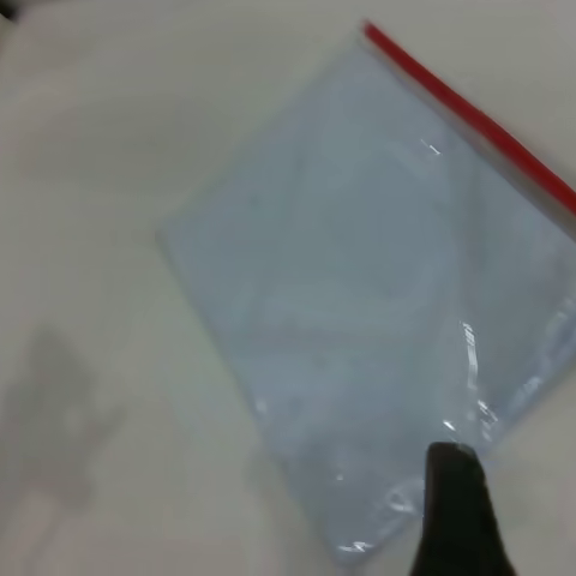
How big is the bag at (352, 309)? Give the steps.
Physical size ≈ 20.6 cm
Endpoints: (252, 410), (519, 144)
Size in the image = √((519 − 252)² + (410 − 144)²) = 377 px
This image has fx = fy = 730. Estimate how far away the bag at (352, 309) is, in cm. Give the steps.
Depth = focal length × physical size ÷ size in the image = 730 × 20.6 ÷ 377 = 39.9 cm
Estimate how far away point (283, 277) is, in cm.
43.7
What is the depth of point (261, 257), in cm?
45.4
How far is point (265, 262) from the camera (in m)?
0.451
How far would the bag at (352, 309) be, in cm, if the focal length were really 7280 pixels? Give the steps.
Depth = focal length × physical size ÷ size in the image = 7280 × 20.6 ÷ 377 = 397.8 cm
